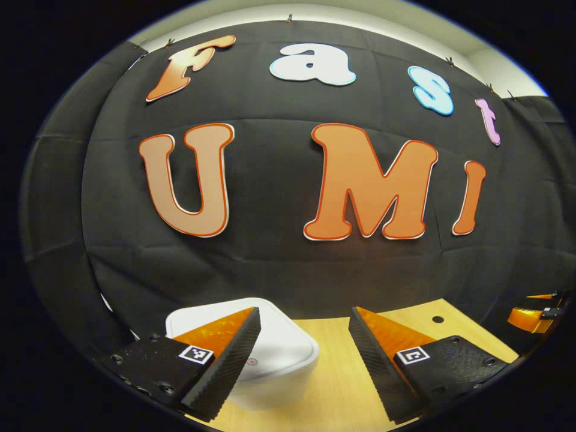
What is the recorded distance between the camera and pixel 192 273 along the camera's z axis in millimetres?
532

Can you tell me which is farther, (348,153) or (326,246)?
(326,246)

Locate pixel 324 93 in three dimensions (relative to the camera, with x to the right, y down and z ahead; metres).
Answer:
(0.084, -0.362, 0.396)

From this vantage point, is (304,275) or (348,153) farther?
(304,275)

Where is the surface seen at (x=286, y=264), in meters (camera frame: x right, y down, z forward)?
(-0.006, 0.151, 0.514)

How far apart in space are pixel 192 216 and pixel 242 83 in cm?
42.3

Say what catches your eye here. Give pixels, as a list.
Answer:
- wooden desktop [340,383]
- white desktop garbage bin [280,366]

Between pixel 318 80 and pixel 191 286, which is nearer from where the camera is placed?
pixel 318 80

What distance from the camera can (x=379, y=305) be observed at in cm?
58.6

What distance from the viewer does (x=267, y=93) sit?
393 mm

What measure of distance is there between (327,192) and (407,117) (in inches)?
13.66

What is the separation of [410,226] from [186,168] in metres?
0.644

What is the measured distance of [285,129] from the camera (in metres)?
0.414

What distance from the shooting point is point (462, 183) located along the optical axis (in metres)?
0.442

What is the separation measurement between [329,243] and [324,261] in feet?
0.212

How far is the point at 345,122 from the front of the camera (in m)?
0.413

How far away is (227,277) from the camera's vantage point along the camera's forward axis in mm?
534

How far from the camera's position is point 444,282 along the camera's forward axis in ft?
1.862
